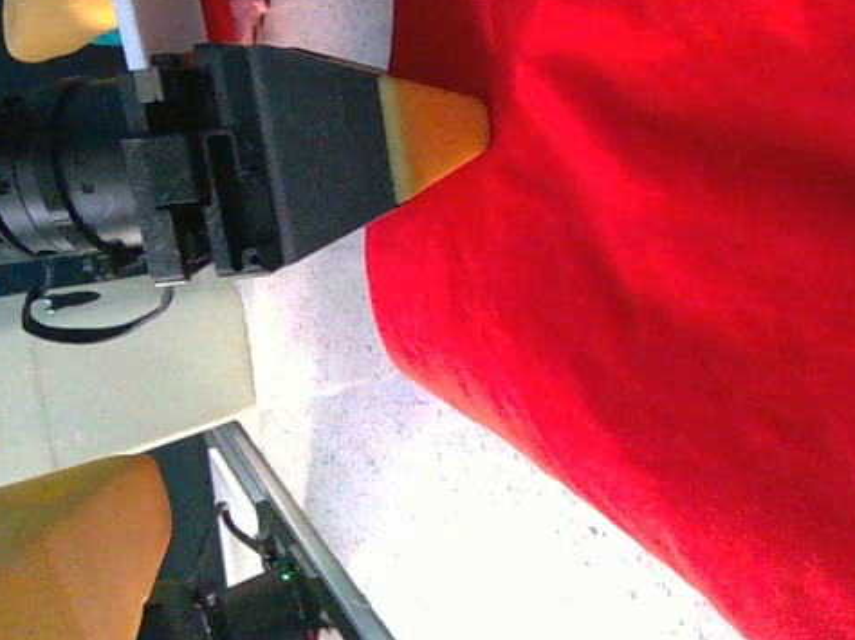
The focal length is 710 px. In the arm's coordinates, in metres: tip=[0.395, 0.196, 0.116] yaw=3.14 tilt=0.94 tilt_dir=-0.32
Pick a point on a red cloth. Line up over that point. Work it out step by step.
Red cloth: at (756, 249)
Where the gripper would land: (844, 344)
Gap right in the image ≈ -0.021 m
Gap up in the image ≈ 0.016 m
Image right, in the arm's axes = (cos(yaw), sin(yaw)) = (cos(3.14), sin(3.14)) = (-1.000, 0.002)
Image up, in the arm's axes = (-sin(yaw), cos(yaw)) = (-0.002, -1.000)
Move = gap right × image right + gap up × image up = -0.021 × (-1.000, 0.002) + 0.016 × (-0.002, -1.000) = (0.021, -0.016) m
Goal = tip + move = (0.395, 0.196) + (0.021, -0.016) = (0.416, 0.180) m
Distance to move = √(0.021² + (-0.016)²) = 0.026 m
Lined up before moving (within 0.02 m)? 0.026 ≥ 0.02, so no
